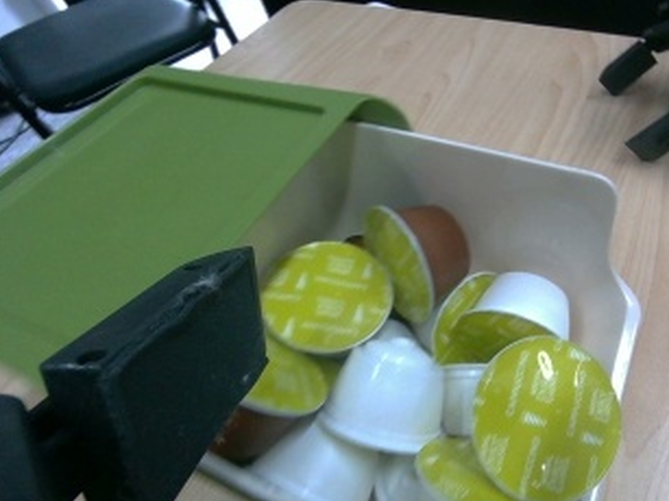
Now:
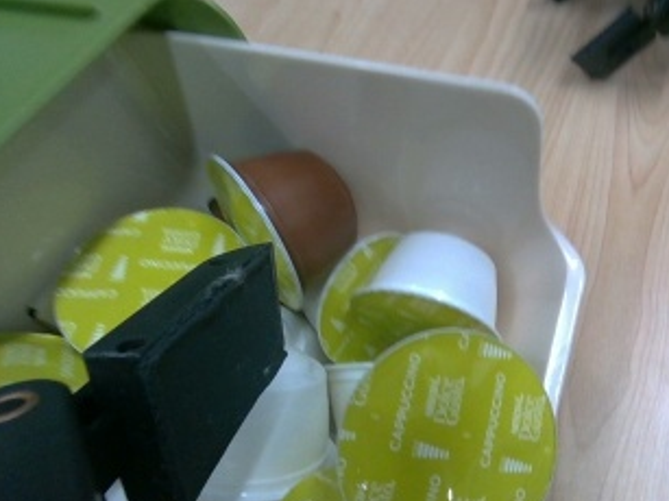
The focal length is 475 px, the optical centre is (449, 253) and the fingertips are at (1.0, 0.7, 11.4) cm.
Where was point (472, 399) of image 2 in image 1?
[563, 386]
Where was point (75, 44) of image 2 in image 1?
[312, 131]
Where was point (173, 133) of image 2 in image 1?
[336, 189]
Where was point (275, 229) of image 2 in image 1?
[424, 259]
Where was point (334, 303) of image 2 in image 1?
[445, 321]
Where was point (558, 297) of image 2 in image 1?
[620, 327]
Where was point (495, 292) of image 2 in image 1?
[569, 321]
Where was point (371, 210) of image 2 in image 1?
[477, 252]
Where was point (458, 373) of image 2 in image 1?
[554, 367]
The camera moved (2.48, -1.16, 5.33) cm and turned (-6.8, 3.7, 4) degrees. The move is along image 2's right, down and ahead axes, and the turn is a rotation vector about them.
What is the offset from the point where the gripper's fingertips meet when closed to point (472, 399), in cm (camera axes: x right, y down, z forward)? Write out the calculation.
In image 1: (563, 386)
Lens distortion: small
With the camera's turn undone = (563, 386) rotated by (6.8, -3.7, -4) degrees = (535, 319)
Disparity in y = 319 - 399 = -80 px
Pixels from centre = 319 - 253 = 66 px
Depth = (focal length * move down - pixels from centre * move ahead) / disparity = (475 * (-1.16) - 66 * 5.33) / (-80) = (-551 - 351.78) / (-80) = -902.78 / (-80) = 11.3 cm
Right of the camera = (x - centre x) * depth / focal length = (472 - 449) * 11.3 / 475 = 0.5 cm
Down from the camera = (y - centre y) * depth / focal length = (399 - 253) * 11.3 / 475 = 3.5 cm
Offset = (right, down, depth) - fingertips = (0.5, 3.5, 11.3) - (1.0, 0.7, 11.4) = (-0.5, 2.8, -0.1) cm
Between the fingers? no
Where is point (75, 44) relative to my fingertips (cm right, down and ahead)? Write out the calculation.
In image 1: (312, 131)
Lens distortion: small
With the camera's turn undone = (312, 131) rotated by (6.8, -3.7, -4) degrees = (261, 77)
Disparity in x = 261 - 75 = 186 px
Pixels from centre = 261 - 449 = -188 px
Depth = (focal length * move right - pixels from centre * move ahead) / disparity = (475 * 2.48 - (-188) * 5.33) / 186 = (1178 - (-1002.04)) / 186 = 2180.04 / 186 = 11.7 cm
Right of the camera = (x - centre x) * depth / focal length = (75 - 449) * 11.7 / 475 = -9.2 cm
Down from the camera = (y - centre y) * depth / focal length = (44 - 253) * 11.7 / 475 = -5.1 cm
Offset = (right, down, depth) - fingertips = (-9.2, -5.1, 11.7) - (1.0, 0.7, 11.4) = (-10.2, -5.8, 0.3) cm
Between the fingers? no
